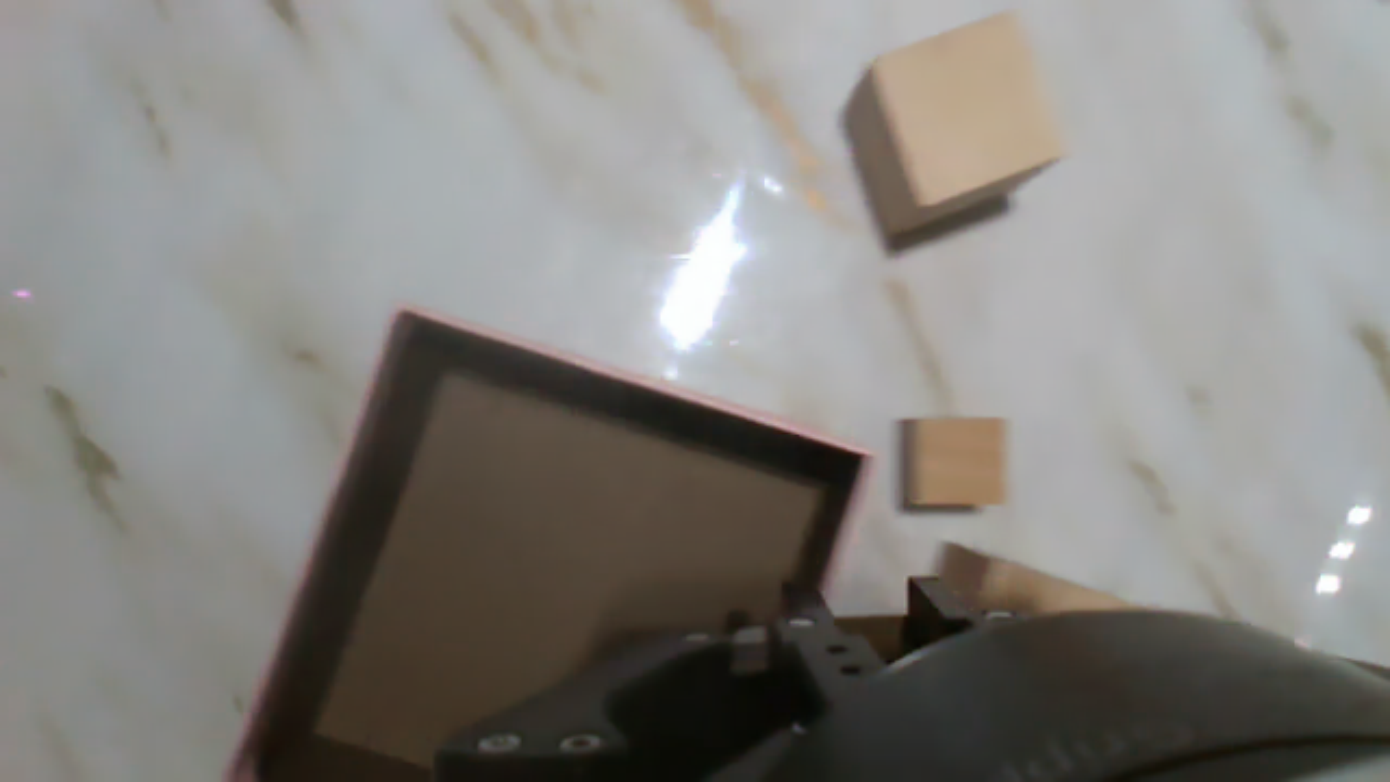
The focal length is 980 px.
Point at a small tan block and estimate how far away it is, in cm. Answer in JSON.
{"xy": [952, 444], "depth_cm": 32.7}
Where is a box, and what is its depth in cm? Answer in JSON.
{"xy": [572, 509], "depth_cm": 34.8}
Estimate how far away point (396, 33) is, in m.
0.351
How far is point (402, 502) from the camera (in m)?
0.345
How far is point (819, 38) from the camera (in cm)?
35.7
